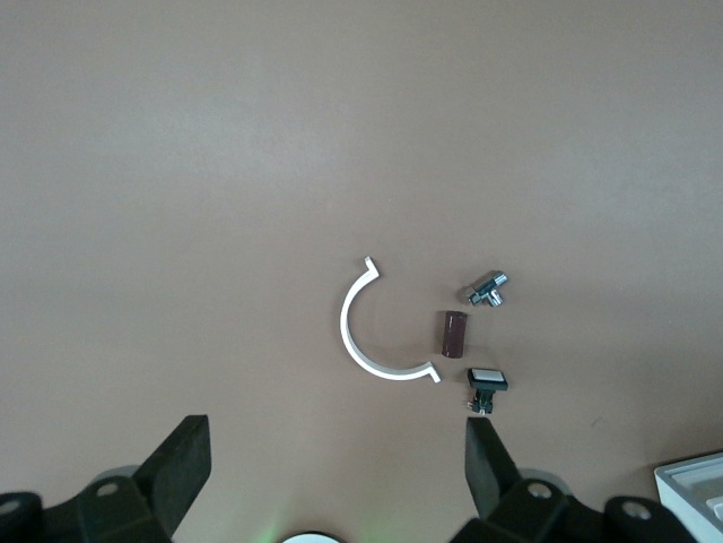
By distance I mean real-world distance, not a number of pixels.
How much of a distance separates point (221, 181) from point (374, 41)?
27.5 centimetres

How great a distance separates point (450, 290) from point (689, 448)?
0.43 meters

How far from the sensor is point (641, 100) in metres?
0.56

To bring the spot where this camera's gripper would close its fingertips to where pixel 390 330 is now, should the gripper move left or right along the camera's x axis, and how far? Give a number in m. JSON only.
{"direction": "right", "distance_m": 0.046}

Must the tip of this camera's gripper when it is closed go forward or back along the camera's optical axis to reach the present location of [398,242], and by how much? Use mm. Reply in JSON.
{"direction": "forward", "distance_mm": 441}

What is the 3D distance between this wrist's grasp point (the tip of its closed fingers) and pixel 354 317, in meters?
0.46

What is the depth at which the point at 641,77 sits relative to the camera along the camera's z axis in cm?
55.8

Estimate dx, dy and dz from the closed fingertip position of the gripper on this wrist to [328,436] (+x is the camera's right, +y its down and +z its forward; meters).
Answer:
(-0.045, 0.178, 0.493)

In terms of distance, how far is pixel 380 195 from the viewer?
59.6 centimetres

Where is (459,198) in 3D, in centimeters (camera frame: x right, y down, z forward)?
(12.7, -10.5, 59.3)

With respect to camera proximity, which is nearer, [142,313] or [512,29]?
[512,29]

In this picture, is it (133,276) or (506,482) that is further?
(133,276)

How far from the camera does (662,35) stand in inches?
21.61

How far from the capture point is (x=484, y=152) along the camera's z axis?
582 mm

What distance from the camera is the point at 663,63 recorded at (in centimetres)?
55.4

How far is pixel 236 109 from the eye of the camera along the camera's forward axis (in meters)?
0.58

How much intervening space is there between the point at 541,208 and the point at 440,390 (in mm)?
293

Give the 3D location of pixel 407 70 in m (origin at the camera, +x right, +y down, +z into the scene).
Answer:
(0.055, -0.268, 0.568)

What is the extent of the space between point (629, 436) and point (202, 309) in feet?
2.14

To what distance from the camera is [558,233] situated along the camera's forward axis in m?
0.59

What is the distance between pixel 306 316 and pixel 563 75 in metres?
0.47

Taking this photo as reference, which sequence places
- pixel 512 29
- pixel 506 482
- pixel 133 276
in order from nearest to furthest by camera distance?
pixel 506 482, pixel 512 29, pixel 133 276

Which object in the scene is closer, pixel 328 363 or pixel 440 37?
pixel 440 37

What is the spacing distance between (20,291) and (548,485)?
30.08 inches

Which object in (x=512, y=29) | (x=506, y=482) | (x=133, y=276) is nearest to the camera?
(x=506, y=482)

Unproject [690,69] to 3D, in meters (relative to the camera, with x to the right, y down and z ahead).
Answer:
(0.415, -0.263, 0.554)

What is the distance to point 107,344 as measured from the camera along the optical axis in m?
0.65
